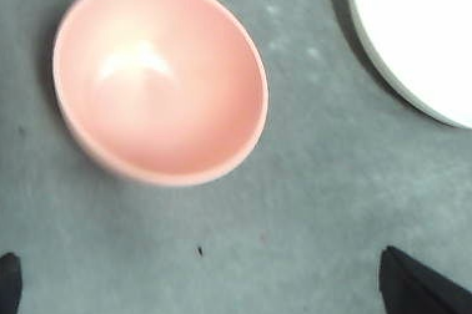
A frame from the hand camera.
If the hand keeps moving straight where it points, how far until the fingertips are level with the white plate near 450,24, in inches? Answer in JSON.
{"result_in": 15.1}
From the fingertips, how far forward (along the gripper axis) is the bowl near 159,72, in inches? Answer in JSON.
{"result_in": 9.5}
Is the bowl near 159,72 sitting left or right of the fingertips? Answer in JSON.
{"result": "left"}
What side-to-side motion aligns the claw with the white plate near 450,24, in inches? Answer in JSON. Positive means right.
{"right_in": 8.3}
